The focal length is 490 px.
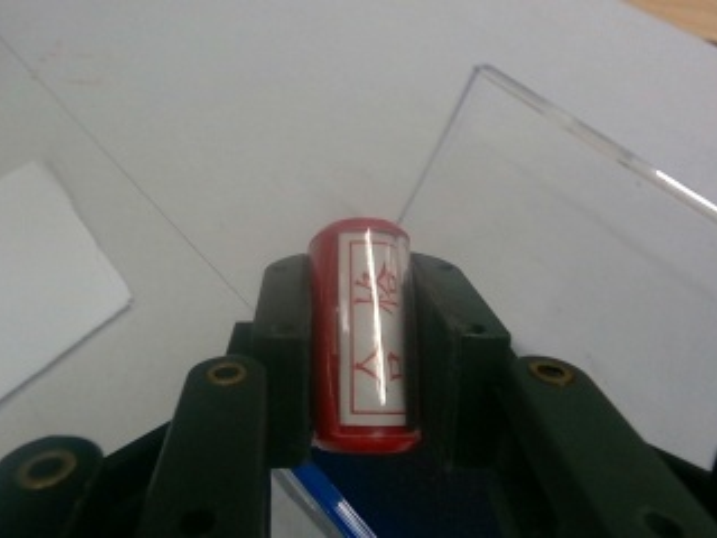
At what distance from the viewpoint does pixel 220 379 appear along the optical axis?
67 mm

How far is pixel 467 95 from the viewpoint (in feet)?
0.892

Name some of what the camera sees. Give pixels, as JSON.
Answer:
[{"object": "clear cover", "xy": [615, 258]}]

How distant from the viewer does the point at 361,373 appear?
8.5cm

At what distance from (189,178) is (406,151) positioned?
0.111 meters

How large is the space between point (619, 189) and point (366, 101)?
13.4 centimetres

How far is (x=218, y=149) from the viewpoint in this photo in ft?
0.811

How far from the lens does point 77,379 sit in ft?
0.615

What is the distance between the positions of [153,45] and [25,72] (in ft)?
0.251

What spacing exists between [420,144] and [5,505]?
234 mm

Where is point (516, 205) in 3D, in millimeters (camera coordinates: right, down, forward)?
(74, -30, 237)

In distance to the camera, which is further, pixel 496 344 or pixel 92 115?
pixel 92 115

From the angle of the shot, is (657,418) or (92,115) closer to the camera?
(657,418)

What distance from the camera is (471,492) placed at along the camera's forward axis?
6.45 inches

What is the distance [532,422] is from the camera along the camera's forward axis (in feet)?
0.209

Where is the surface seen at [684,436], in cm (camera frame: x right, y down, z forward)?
(12.1, 6.2, 19.2)

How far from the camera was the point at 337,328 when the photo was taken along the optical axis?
88mm

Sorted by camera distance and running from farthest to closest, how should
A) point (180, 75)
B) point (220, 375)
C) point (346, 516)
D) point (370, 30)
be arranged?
point (370, 30)
point (180, 75)
point (346, 516)
point (220, 375)
